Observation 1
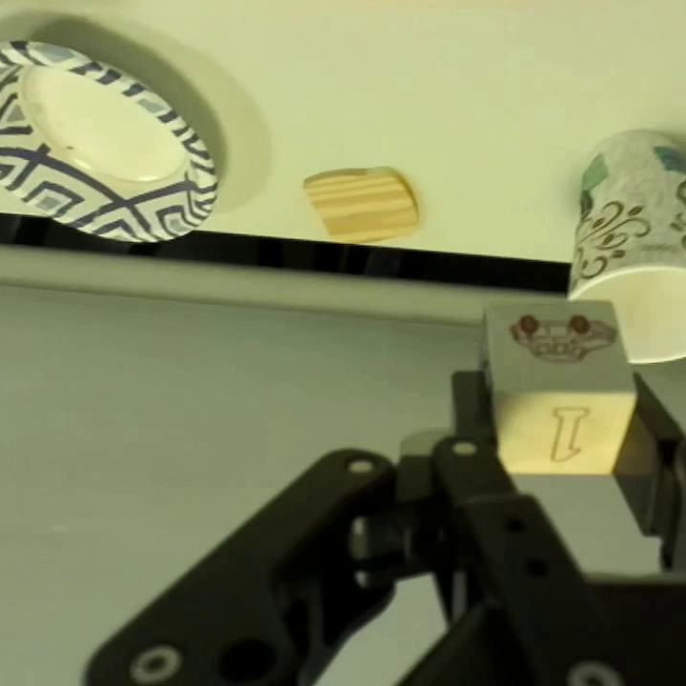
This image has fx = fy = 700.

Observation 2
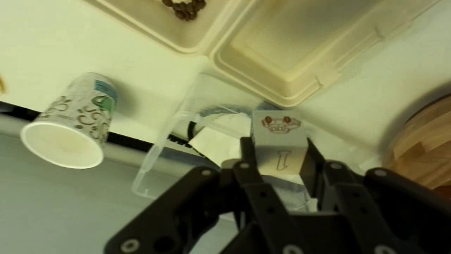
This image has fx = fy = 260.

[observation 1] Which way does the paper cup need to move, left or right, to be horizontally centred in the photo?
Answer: left
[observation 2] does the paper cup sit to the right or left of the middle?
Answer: left
